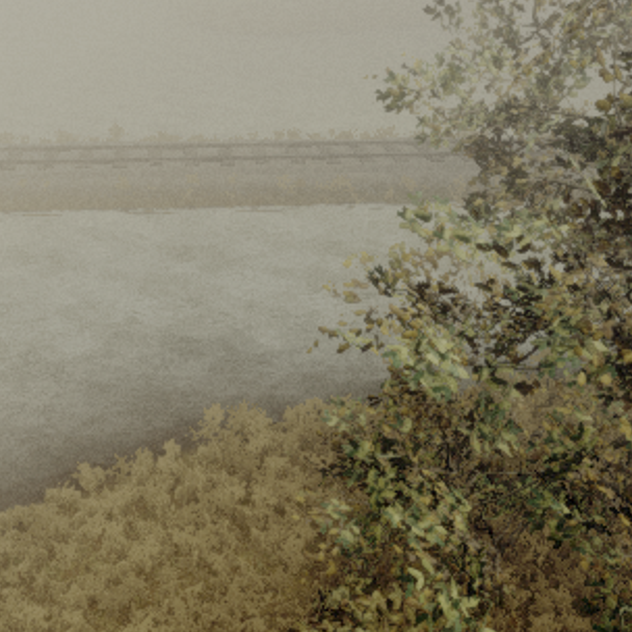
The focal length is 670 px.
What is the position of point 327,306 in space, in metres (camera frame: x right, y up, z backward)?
(0.22, 0.36, -19.23)

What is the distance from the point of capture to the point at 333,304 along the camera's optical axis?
19.3 metres

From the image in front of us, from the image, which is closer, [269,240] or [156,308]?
[156,308]

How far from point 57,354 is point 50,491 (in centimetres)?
475

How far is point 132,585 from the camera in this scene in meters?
10.9

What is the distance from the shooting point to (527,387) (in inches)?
354

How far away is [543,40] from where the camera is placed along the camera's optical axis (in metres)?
10.5

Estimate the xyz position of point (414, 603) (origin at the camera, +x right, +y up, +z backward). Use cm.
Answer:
(93, -285, -726)

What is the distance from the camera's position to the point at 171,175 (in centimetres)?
2467

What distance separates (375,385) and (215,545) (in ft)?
19.5

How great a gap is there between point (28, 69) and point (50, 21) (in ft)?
63.8

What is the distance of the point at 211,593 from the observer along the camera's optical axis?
11.3 m

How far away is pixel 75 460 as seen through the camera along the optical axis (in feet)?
43.8

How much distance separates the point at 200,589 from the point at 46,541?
112 inches

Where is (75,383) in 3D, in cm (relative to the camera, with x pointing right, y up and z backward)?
(-572, -156, -1534)

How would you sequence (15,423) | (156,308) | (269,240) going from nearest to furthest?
1. (15,423)
2. (156,308)
3. (269,240)

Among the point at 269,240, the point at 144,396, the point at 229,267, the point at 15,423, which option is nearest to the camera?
the point at 15,423

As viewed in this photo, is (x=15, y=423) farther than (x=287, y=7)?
No

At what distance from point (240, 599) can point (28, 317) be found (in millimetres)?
10325
